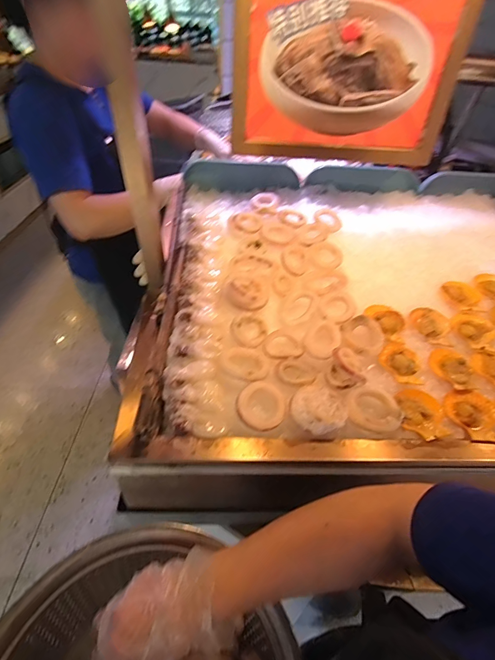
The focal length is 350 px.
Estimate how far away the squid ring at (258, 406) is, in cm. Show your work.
Opposite edges: (261, 381), (261, 431)
True size ≈ 6.2 cm
Size in the image = 431 - 381 = 50 px
Distance = focal length · true size / size in the image = 350 · 6.2 / 50 = 43.4 cm
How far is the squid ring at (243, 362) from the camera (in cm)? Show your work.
Opposite edges: (220, 357), (268, 371)
True size ≈ 6.5 cm
Size in the image = √((268 - 220)² + (371 - 357)²) = 50 px
Distance = focal length · true size / size in the image = 350 · 6.5 / 50 = 45.5 cm
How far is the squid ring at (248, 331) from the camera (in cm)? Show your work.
Opposite edges: (231, 330), (266, 330)
True size ≈ 5.1 cm
Size in the image = 266 - 231 = 35 px
Distance = focal length · true size / size in the image = 350 · 5.1 / 35 = 51.0 cm
